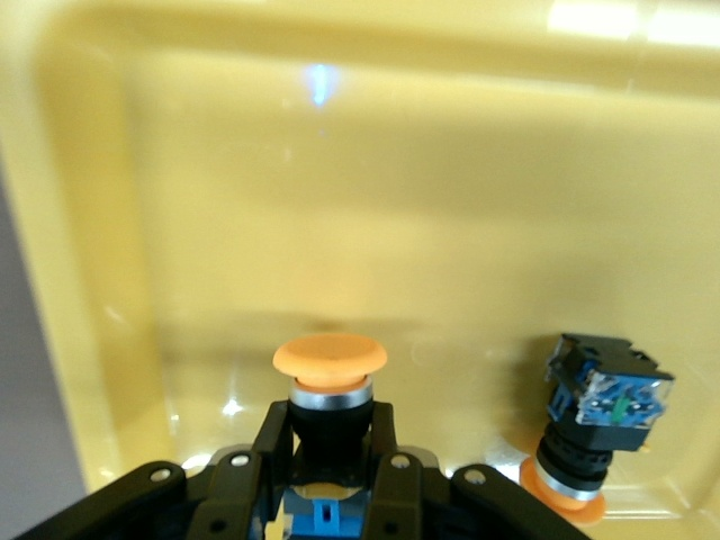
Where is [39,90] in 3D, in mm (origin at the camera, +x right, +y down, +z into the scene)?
(-87, -49, 116)

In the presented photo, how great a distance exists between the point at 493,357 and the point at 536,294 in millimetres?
34

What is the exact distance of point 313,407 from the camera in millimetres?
146

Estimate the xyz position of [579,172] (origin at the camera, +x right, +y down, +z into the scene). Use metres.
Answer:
(0.080, -0.036, 0.159)

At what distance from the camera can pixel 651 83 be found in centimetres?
14.6

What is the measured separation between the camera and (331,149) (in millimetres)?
150

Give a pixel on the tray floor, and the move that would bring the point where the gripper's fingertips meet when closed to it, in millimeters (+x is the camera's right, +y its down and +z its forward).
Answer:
[338,170], offset (2, -95, -10)

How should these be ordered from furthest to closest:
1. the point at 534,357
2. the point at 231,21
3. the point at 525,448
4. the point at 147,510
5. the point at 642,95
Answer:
the point at 525,448 → the point at 534,357 → the point at 642,95 → the point at 231,21 → the point at 147,510

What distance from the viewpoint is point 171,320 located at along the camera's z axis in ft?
0.57

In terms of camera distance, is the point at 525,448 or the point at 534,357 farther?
the point at 525,448

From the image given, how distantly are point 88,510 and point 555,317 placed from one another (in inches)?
6.77

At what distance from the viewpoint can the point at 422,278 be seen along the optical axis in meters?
0.17

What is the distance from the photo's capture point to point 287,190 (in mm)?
156

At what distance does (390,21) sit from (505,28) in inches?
1.46

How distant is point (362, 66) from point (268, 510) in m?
0.14

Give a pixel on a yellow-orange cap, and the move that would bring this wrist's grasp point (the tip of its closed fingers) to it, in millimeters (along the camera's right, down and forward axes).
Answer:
(331, 376), offset (0, -25, -18)

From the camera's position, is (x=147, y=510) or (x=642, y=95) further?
(x=642, y=95)

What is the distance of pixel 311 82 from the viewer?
5.54 inches

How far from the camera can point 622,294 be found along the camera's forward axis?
0.598ft
